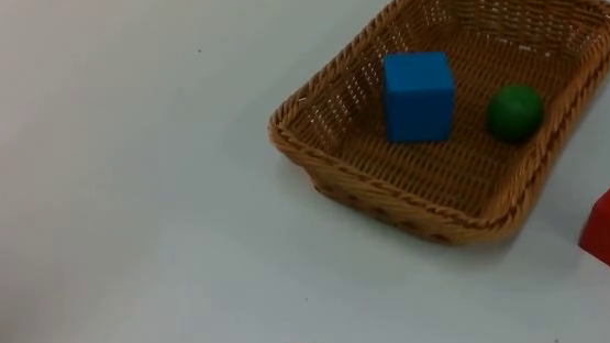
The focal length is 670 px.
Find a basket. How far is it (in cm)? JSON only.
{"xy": [507, 26], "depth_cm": 62.3}
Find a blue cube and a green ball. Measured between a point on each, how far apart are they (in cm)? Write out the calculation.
Blue cube: at (419, 81), depth ~ 50.3 cm
Green ball: at (517, 110), depth ~ 51.6 cm
Offset across the image ~ 7.9 cm
Depth offset = 51.6 - 50.3 = 1.3 cm
Distance = sqrt(offset across the image**2 + depth offset**2) = sqrt(7.9**2 + 1.3**2) = 8.0 cm
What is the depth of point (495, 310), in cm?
45.2
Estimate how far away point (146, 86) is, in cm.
60.9
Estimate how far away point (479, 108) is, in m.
0.569
